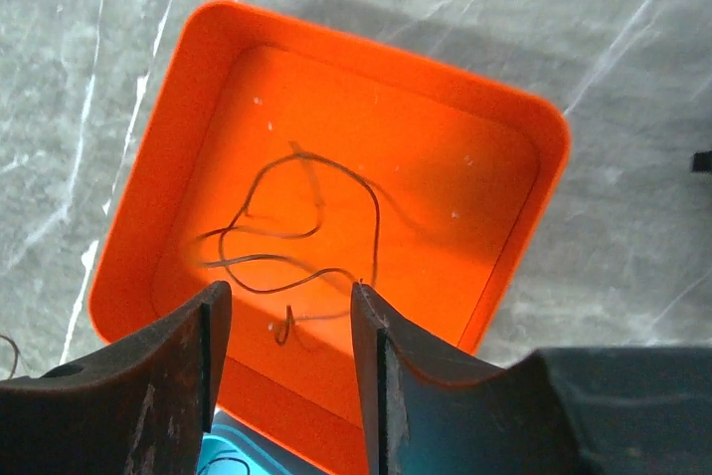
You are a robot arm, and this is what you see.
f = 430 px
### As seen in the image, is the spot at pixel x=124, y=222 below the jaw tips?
no

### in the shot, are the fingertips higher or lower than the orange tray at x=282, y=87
lower

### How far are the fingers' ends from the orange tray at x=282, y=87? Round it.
15 centimetres

